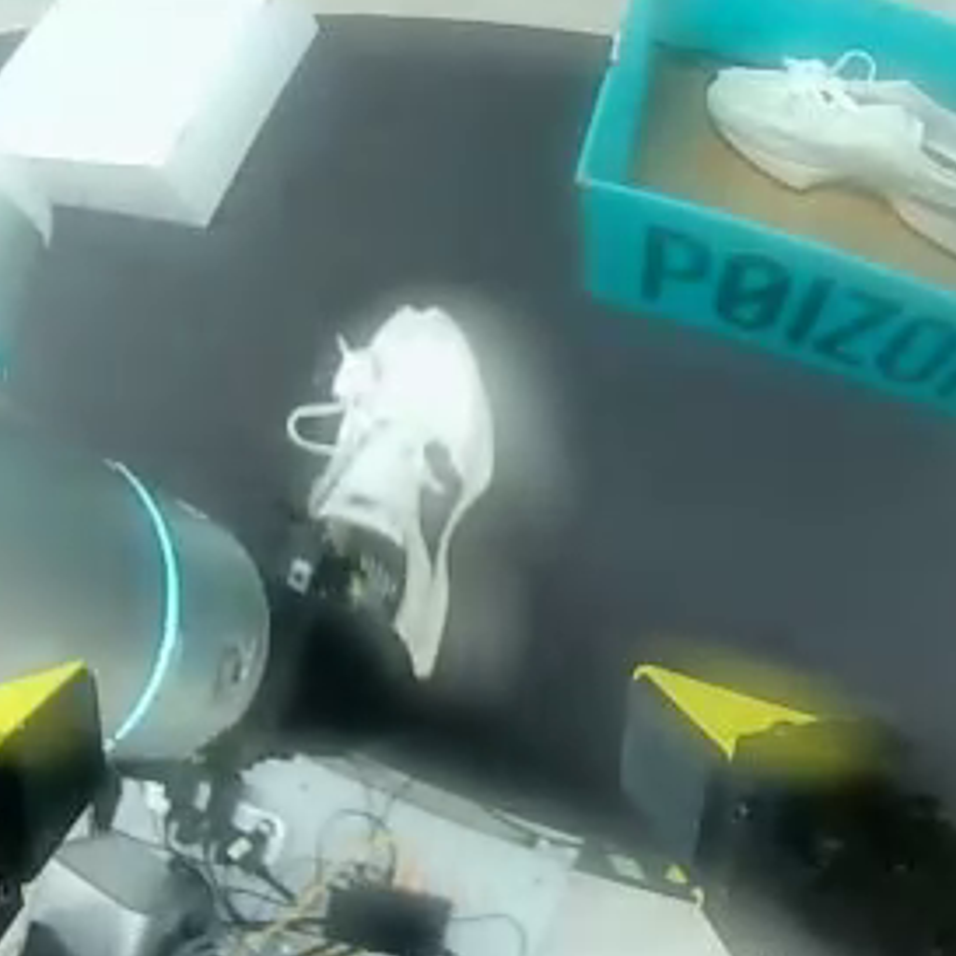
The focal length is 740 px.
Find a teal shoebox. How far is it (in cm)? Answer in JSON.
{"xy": [810, 278], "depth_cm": 41.8}
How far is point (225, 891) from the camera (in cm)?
109.0
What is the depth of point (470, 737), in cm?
50.4
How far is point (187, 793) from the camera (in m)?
1.15
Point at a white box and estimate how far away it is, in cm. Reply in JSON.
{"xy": [141, 85], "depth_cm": 69.4}
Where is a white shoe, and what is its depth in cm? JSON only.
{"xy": [414, 439], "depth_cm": 52.2}
